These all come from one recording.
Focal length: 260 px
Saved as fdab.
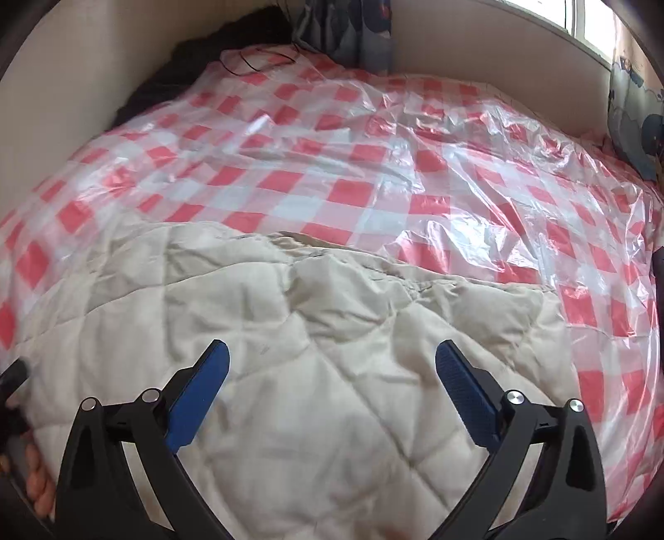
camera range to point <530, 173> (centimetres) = 36.0
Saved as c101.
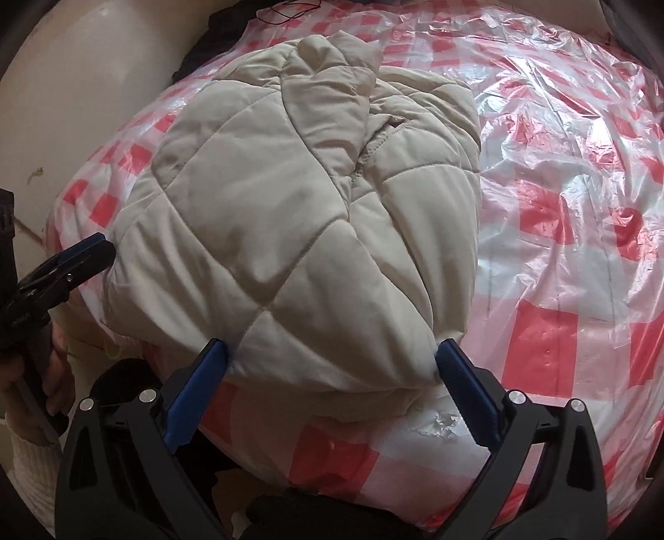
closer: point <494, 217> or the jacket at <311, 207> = jacket at <311, 207>
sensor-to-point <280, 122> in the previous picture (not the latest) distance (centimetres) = 48.3
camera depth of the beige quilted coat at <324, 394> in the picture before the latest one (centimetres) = 14.7
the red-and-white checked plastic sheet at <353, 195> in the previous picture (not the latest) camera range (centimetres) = 32.4
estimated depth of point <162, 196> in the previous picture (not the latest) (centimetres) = 34.6
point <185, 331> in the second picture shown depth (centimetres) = 10.8
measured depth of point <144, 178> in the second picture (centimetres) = 13.3
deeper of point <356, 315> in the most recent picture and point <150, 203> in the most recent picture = point <150, 203> in the most recent picture
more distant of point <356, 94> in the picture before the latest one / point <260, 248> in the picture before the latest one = point <356, 94> in the picture before the latest one
